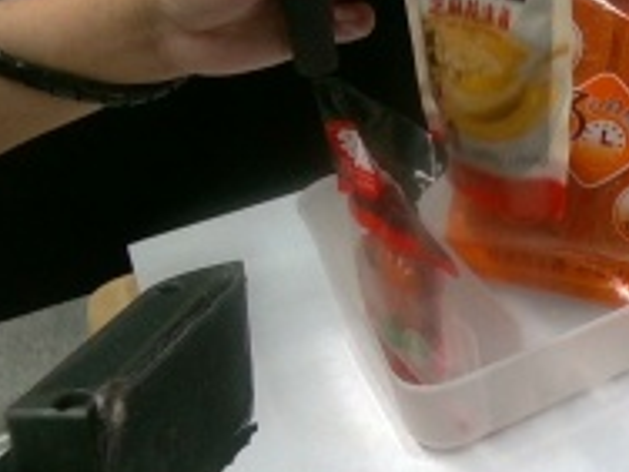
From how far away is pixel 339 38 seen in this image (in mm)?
397

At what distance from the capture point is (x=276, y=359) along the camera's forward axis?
430 mm

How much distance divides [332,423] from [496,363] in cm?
10.4

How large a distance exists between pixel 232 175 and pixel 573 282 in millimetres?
992

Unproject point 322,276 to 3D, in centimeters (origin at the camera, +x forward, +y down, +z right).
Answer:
(49.4, 2.7, 0.7)

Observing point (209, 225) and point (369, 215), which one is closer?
point (369, 215)

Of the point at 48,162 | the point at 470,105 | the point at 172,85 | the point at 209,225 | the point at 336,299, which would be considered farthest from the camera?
the point at 48,162

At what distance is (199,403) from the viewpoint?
8.3 centimetres

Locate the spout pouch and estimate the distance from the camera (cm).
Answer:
(496, 31), 27.9 cm

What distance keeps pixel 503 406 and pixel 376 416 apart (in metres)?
0.072

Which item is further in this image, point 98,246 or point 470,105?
point 98,246

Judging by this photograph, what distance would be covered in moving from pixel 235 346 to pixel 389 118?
0.714ft

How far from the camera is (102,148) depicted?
1492 mm

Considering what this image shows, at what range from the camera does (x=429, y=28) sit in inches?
12.12

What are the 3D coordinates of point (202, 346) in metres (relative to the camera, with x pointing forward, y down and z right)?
(0.084, 0.012, -0.012)

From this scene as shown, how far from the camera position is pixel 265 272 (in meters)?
0.515

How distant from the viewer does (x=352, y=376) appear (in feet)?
1.316

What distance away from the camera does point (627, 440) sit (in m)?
0.314
